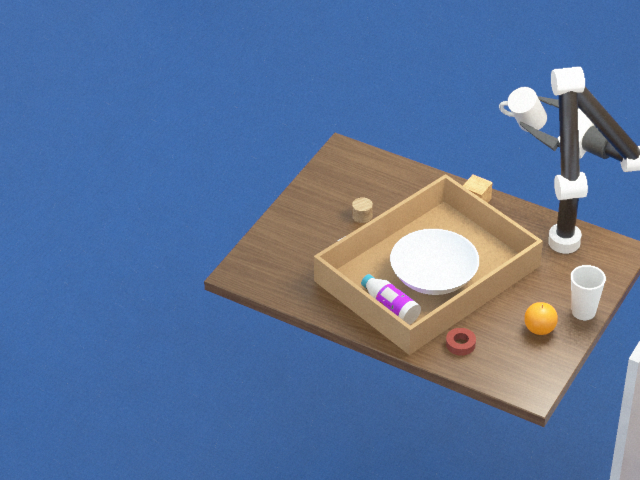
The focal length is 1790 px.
What's the depth of the mug at (525, 108) in this frame?
Answer: 4.11 meters
I want to know how far the mug at (525, 108) is from the cylinder at (362, 210).
Answer: 0.45 meters
Range to the spot at (552, 201)?
Answer: 5.16 meters
Depth estimate for the bottle at (392, 298), please.
Answer: 3.79 meters
